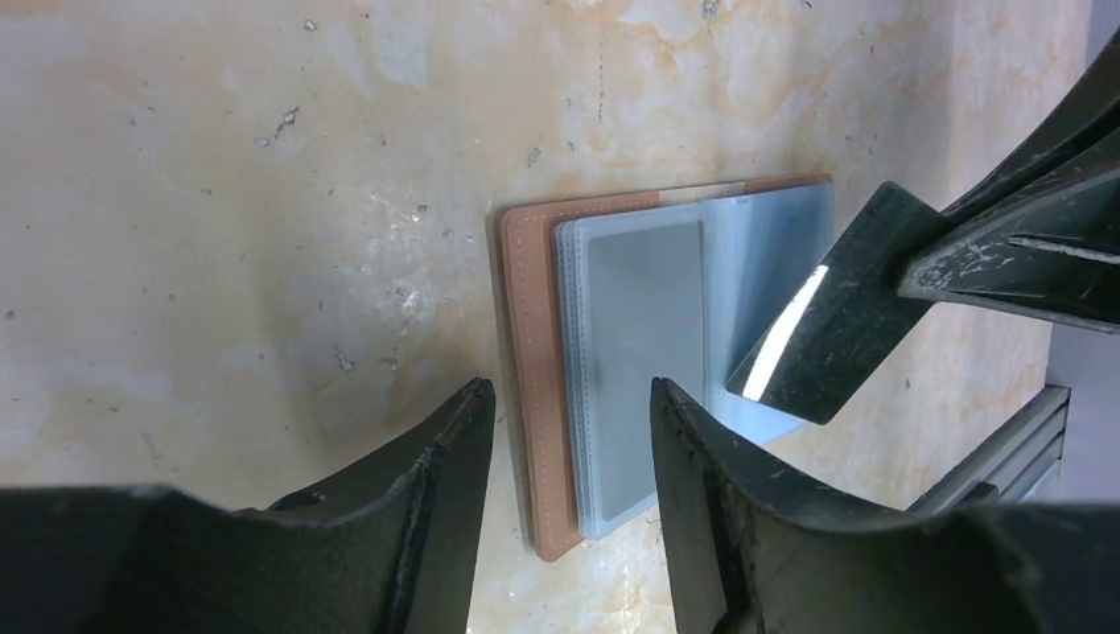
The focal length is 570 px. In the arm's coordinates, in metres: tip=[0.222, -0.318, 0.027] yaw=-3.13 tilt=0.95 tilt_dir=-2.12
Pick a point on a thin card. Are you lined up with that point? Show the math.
Thin card: at (811, 324)
Going straight down, the gripper lands at: (544, 383)
Offset right in the picture ≈ 0.094 m
Offset up in the picture ≈ 0.012 m
Picture right, in the arm's axes = (cos(yaw), sin(yaw)) = (cos(-3.13), sin(-3.13)) = (-1.000, -0.012)
Picture up, in the arm's axes = (-sin(yaw), cos(yaw)) = (0.012, -1.000)
Move = offset right × picture right + offset up × picture up = 0.094 × (-1.000, -0.012) + 0.012 × (0.012, -1.000) = (-0.094, -0.013) m
Goal = tip + move = (0.222, -0.318) + (-0.094, -0.013) = (0.128, -0.331) m
Distance to move = √((-0.094)² + (-0.013)²) = 0.095 m
Lined up (within 0.02 m)? 0.095 ≥ 0.02, so no
